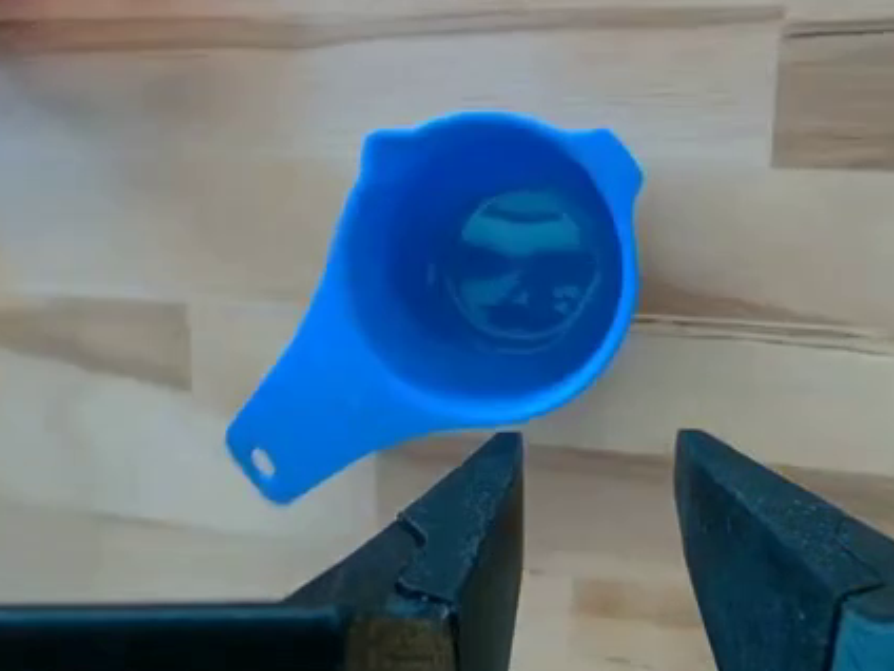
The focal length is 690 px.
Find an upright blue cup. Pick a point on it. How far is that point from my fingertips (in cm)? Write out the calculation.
Where the fingertips would meet: pixel (608, 458), depth: about 10.9 cm
Upright blue cup: pixel (490, 285), depth: about 21.4 cm
Ahead = object depth - fingertip depth = 21.4 - 10.9 = 10.5 cm
Right of the fingertips: about -2.7 cm
Down from the fingertips: about -3.6 cm
Straight-line distance = sqrt(ahead^2 + right^2 + down^2) = sqrt(10.5^2 + (-2.7)^2 + (-3.6)^2) = 11.4 cm
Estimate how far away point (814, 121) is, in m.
0.191
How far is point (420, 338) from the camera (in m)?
0.184
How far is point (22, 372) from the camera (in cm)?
25.5
